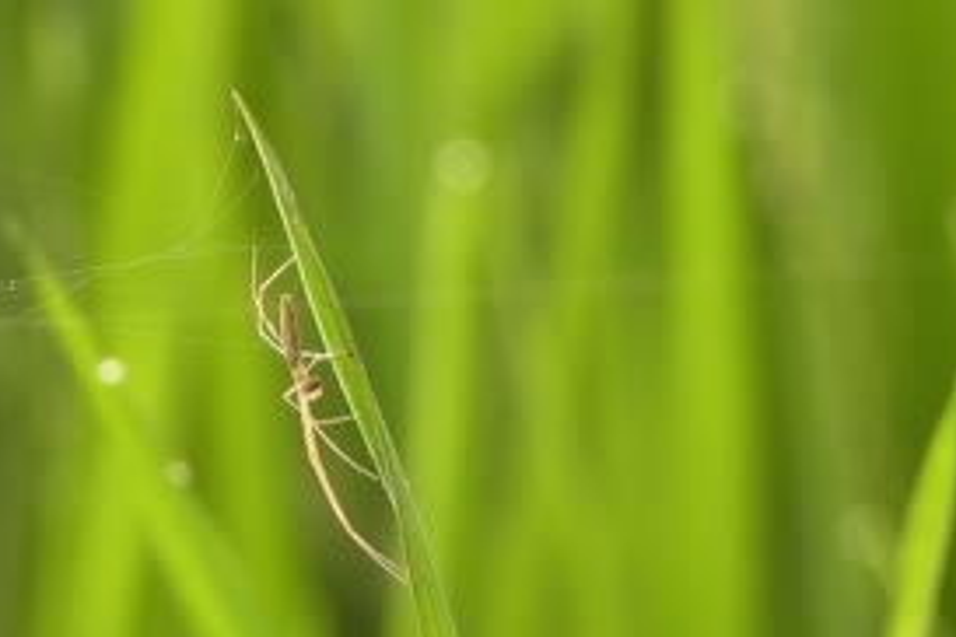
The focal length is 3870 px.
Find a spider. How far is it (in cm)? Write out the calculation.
Pixel: (306, 404)
Edges: (253, 250), (397, 579)
Span in the image = sqrt((397 - 253)**2 + (579 - 250)**2) = 359 px
Real span ~ 2.5 cm
Distance from the camera = focal length * real span / span in the image = 3870 * 2.5 / 359 = 26.9 cm
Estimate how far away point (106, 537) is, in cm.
35.5
